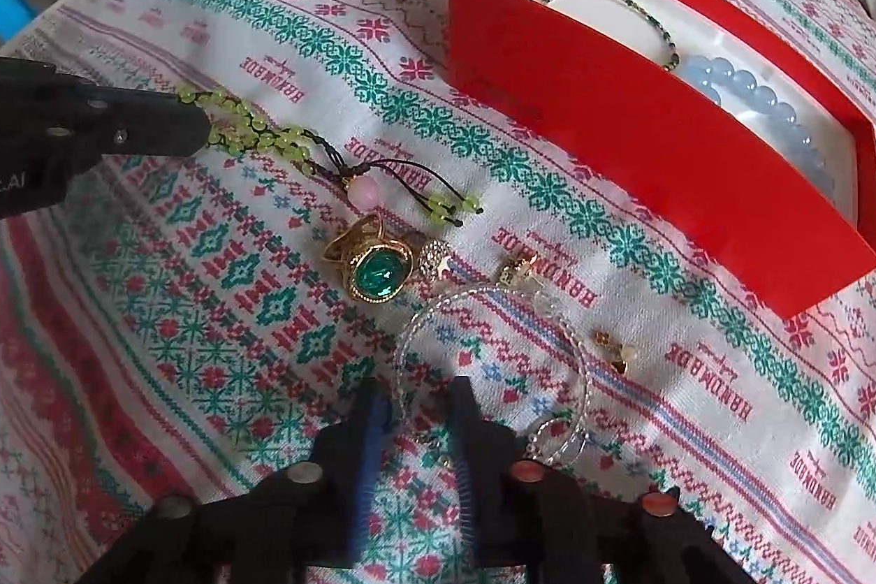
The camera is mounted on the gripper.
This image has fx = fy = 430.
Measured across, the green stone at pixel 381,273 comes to 1.6 cm.
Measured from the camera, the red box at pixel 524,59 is 13.2 cm away.
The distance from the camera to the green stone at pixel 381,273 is 12.5 cm.
